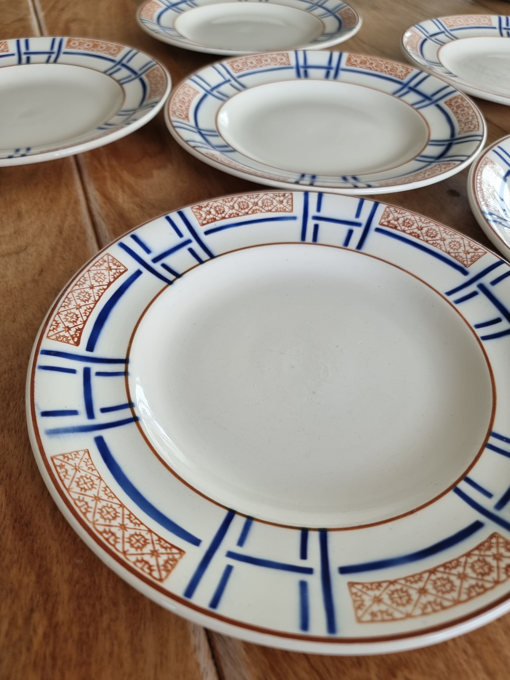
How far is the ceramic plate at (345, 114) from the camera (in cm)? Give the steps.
Edges: (165, 108), (486, 137)
True size ~ 25.3 cm
Apparent size = sqrt((486 - 165)**2 + (137 - 108)**2) = 322 px
Focal length ~ 470 px
Depth = focal length * true size / apparent size = 470 * 25.3 / 322 = 36.9 cm
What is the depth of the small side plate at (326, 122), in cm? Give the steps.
Edges: (167, 122), (485, 122)
True size ~ 25.0 cm
Apparent size = 485 - 167 = 318 px
Depth = focal length * true size / apparent size = 470 * 25.0 / 318 = 36.9 cm
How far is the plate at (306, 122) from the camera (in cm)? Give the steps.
Edges: (166, 106), (485, 137)
True size ~ 25.1 cm
Apparent size = sqrt((485 - 166)**2 + (137 - 106)**2) = 321 px
Depth = focal length * true size / apparent size = 470 * 25.1 / 321 = 36.8 cm
